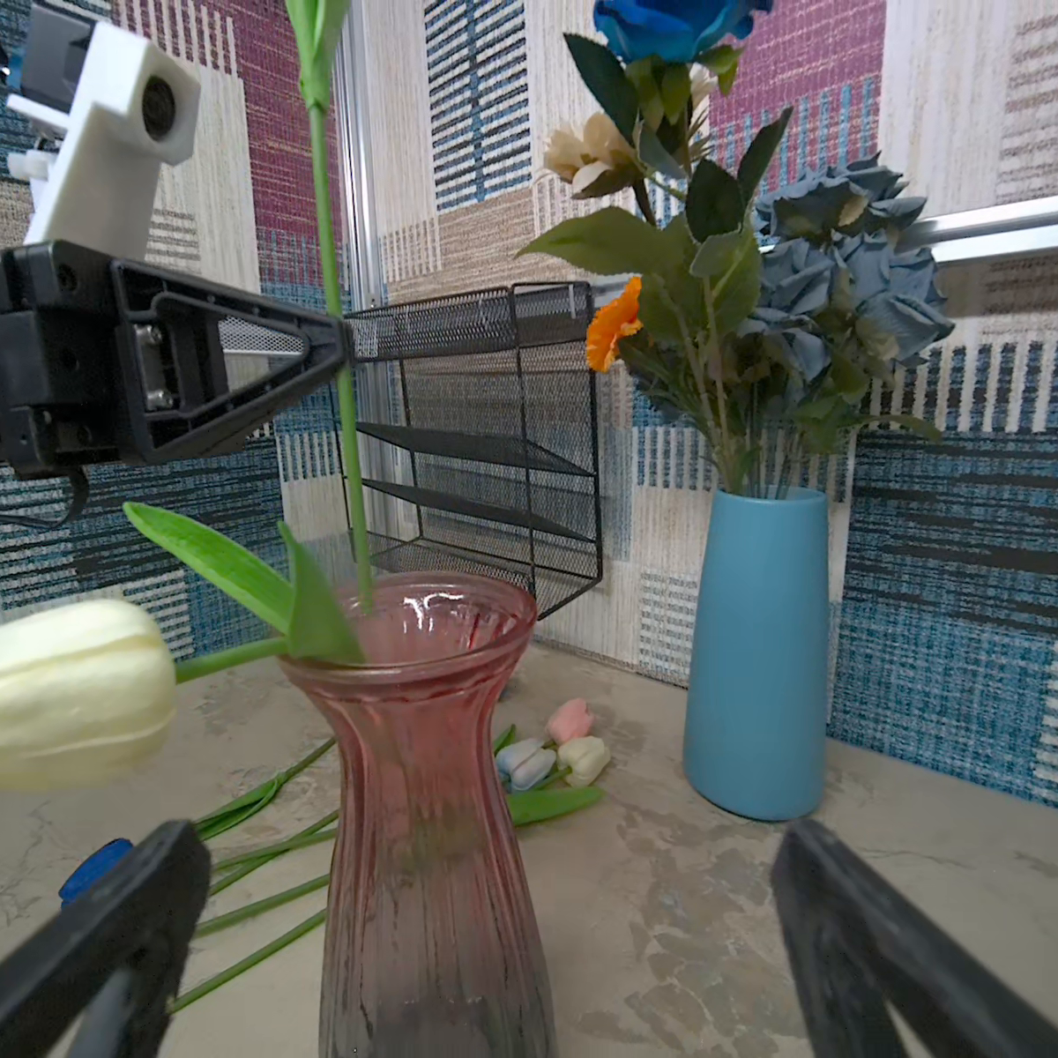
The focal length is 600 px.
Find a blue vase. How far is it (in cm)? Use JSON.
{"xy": [755, 747], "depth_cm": 41.2}
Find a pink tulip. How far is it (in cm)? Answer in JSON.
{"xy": [572, 721], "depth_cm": 50.4}
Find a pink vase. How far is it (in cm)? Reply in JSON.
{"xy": [437, 986], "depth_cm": 21.3}
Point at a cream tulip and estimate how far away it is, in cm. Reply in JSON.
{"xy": [55, 689], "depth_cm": 10.8}
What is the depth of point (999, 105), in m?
0.411
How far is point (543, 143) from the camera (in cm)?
65.0
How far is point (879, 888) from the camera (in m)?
0.078
